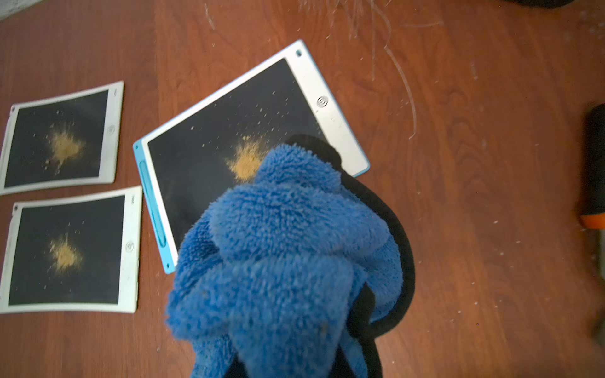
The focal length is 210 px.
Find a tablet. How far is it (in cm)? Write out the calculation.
Location: (204, 152)
Opposite edges: (147, 204), (337, 103)
Apparent size = √((337 - 147)² + (204 - 103)²) = 215 px
Real size ≈ 28.2 cm
Depth = focal length · real size / apparent size = 210 · 28.2 / 215 = 27.5 cm
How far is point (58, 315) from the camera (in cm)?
28.7
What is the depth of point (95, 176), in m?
0.314
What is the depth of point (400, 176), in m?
0.240
